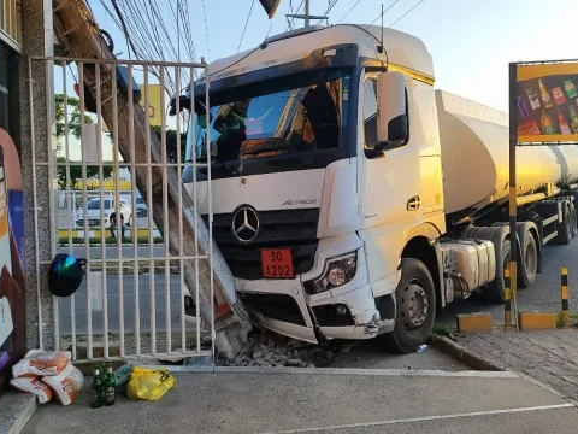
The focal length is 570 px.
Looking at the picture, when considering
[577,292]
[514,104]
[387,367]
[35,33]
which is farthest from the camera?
[577,292]

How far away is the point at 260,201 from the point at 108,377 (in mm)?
2021

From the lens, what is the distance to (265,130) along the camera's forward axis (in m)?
5.58

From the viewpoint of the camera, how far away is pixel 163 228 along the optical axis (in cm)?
556

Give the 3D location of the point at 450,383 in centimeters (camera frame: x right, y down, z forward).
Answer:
(141, 145, 492)

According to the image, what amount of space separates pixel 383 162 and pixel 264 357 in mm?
2292

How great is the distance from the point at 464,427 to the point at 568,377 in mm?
1863

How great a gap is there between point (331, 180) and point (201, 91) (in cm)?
212

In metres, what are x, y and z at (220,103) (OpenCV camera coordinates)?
(-0.71, -1.19, 6.04)

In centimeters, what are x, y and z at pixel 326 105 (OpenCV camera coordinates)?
(36, -104, 536)

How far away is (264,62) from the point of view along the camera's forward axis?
5.80 m

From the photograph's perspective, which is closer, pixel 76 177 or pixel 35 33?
pixel 35 33

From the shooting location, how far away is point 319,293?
5266mm

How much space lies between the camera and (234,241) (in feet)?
18.7

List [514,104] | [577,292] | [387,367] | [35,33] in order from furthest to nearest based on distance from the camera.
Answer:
[577,292], [514,104], [387,367], [35,33]

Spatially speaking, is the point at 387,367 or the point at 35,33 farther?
the point at 387,367

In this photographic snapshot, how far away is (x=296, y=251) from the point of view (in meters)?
5.31

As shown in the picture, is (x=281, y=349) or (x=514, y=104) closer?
(x=281, y=349)

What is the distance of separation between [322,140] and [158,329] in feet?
12.1

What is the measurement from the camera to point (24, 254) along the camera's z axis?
4.85m

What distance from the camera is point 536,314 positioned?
23.3 ft

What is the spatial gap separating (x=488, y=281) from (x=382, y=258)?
3.91 m

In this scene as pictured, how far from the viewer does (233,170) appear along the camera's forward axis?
18.5 feet
